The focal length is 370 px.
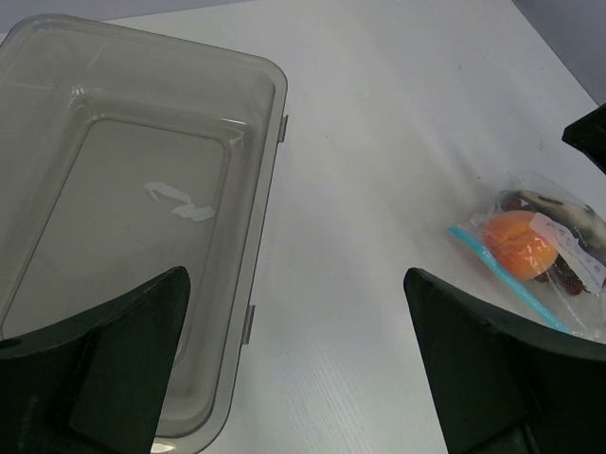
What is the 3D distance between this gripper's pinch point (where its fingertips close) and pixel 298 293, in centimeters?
28.3

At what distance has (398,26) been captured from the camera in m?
0.64

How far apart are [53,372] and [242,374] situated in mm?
340

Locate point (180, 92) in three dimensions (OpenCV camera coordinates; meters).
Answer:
(-0.161, -0.180, 0.477)

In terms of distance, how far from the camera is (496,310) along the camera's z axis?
10.0 centimetres

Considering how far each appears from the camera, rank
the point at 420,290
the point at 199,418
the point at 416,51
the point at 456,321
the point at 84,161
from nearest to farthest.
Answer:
the point at 456,321, the point at 420,290, the point at 199,418, the point at 84,161, the point at 416,51

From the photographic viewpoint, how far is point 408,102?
57.6 centimetres

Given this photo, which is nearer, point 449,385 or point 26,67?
point 449,385

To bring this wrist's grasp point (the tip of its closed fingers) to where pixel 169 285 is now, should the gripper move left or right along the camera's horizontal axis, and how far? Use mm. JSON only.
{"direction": "left", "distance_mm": 44}

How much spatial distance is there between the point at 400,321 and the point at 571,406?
38.9cm

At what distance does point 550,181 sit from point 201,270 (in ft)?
1.74

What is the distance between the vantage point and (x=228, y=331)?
0.32 metres

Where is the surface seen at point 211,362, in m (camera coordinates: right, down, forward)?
(-0.097, 0.138, 0.383)

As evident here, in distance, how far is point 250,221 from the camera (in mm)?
359

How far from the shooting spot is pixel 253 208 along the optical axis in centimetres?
36.3

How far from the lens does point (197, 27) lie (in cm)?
56.3

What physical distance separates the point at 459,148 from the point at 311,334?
1.179 feet

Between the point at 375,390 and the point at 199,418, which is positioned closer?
the point at 199,418

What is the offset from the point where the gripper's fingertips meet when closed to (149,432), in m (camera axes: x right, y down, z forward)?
(-0.045, 0.042, -0.039)

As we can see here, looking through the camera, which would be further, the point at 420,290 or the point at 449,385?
the point at 420,290

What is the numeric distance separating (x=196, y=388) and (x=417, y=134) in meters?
0.45

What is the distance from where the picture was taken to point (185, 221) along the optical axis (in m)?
0.44

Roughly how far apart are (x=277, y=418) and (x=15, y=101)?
1.504ft

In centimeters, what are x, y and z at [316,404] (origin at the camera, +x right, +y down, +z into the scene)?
(1.3, 18.2, 38.4)

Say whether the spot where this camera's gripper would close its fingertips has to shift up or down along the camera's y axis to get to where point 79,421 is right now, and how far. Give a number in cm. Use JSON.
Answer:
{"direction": "down", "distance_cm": 2.0}

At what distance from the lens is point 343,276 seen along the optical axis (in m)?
0.44

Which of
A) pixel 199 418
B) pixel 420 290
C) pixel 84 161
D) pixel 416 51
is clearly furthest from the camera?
pixel 416 51
